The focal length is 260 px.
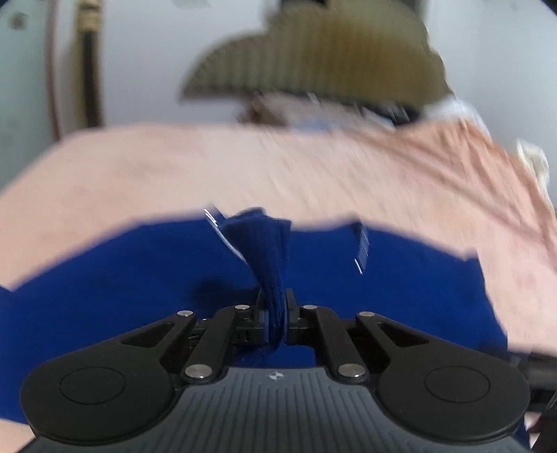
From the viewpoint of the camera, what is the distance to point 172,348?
0.222ft

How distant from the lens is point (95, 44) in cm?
63.4

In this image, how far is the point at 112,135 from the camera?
19.41 inches

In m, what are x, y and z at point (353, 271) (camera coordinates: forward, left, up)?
(0.258, -0.078, -0.043)

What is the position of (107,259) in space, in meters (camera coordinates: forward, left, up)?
(0.216, 0.170, -0.029)

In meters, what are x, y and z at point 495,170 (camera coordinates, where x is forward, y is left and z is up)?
(0.541, -0.632, 0.173)

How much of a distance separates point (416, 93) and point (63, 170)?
6.322ft

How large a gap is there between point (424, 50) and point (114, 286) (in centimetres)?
198.2

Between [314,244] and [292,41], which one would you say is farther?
[292,41]

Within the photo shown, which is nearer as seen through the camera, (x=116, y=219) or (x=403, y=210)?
(x=116, y=219)

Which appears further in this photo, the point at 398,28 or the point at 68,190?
the point at 398,28

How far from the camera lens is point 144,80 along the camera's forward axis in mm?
1002

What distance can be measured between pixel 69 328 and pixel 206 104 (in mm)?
1285

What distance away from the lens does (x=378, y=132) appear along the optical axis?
644 millimetres

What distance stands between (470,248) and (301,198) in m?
0.278

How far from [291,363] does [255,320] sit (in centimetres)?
8.7

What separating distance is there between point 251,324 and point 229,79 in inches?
51.72

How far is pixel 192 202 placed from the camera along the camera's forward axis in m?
0.315

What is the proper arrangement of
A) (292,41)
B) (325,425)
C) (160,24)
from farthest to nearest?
(292,41), (160,24), (325,425)

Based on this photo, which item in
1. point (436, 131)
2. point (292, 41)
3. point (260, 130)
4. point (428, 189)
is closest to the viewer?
point (428, 189)

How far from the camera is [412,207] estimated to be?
0.388 m

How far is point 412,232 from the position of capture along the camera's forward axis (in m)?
0.332

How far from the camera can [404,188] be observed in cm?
44.1
